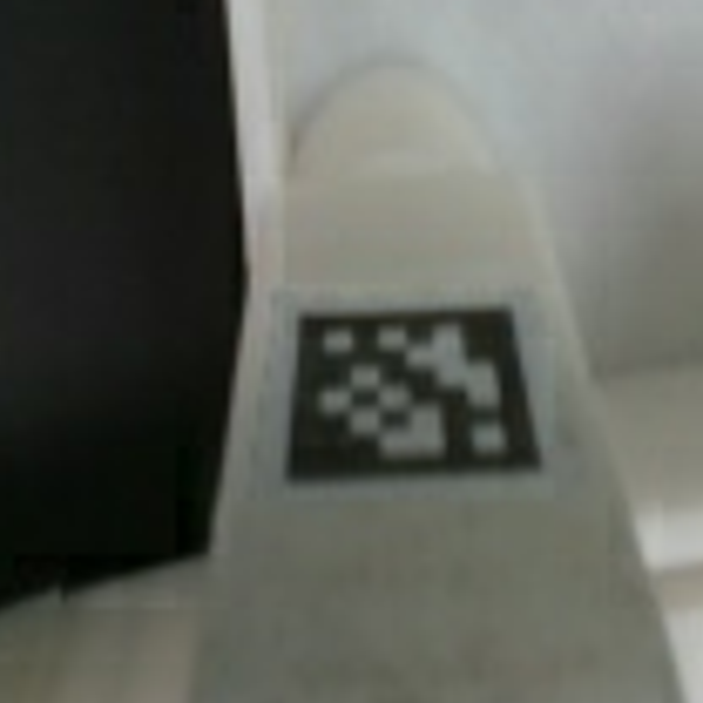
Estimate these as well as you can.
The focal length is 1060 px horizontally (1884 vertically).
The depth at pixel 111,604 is 15.9 centimeters.
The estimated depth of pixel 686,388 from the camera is 14.9 centimeters.
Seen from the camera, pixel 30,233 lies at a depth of 15.4 centimeters.
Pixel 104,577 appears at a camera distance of 16.3 centimeters.
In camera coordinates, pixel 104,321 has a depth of 15.6 centimeters.
